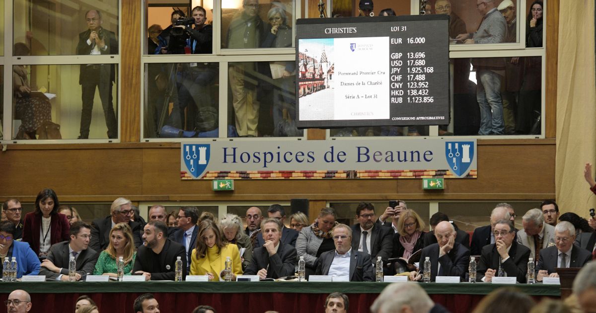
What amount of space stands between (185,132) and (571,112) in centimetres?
543

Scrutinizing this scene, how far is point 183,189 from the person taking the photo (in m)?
23.6

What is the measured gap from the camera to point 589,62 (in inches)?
824

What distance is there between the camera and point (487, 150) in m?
22.8

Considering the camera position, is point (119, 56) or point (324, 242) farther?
point (119, 56)

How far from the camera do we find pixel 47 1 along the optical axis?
24906 mm

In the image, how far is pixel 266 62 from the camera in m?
24.0

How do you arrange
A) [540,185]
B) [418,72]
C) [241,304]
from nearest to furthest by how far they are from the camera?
1. [241,304]
2. [418,72]
3. [540,185]

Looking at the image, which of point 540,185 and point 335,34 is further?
point 540,185

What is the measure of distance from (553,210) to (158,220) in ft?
13.9

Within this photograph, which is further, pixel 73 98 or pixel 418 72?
pixel 73 98

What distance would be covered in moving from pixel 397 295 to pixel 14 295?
8.74 meters

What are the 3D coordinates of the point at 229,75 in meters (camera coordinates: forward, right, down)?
(24.22, -0.94, -1.12)

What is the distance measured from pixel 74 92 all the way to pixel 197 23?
206cm

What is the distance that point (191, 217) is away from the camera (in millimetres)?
19187

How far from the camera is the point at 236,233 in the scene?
17891 mm

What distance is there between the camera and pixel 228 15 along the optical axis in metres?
24.3

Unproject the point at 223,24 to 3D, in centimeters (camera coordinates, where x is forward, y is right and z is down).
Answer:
(2431, -104, -183)

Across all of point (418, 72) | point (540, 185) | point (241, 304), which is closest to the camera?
point (241, 304)

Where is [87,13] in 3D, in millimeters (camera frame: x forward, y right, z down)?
(24656, -2964, -2007)

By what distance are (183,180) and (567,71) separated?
5353mm

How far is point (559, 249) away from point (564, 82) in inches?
255

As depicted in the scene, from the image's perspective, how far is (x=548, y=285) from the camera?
14.9 meters
